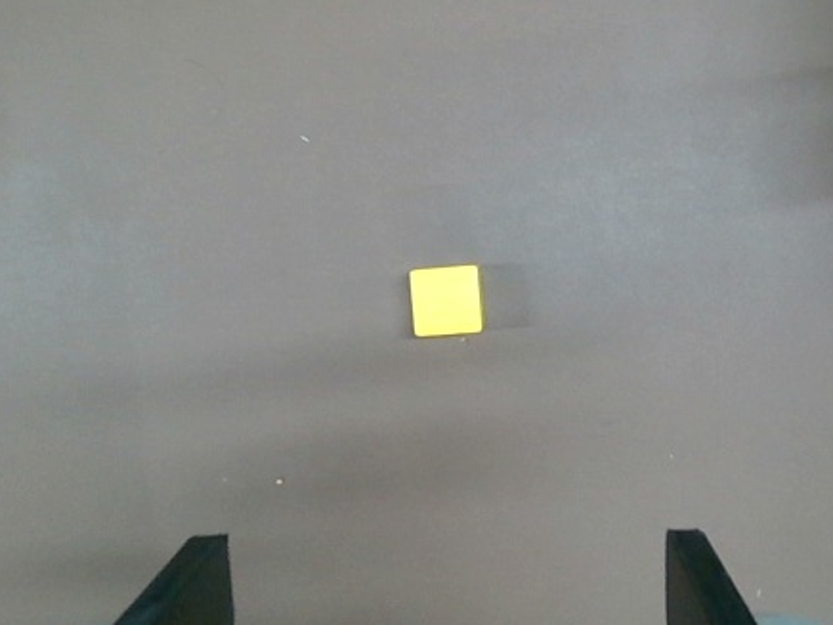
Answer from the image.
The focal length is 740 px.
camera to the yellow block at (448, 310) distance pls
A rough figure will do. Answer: 535mm
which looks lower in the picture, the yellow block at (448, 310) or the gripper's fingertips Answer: the gripper's fingertips
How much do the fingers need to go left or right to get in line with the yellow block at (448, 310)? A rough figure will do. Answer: left 22mm
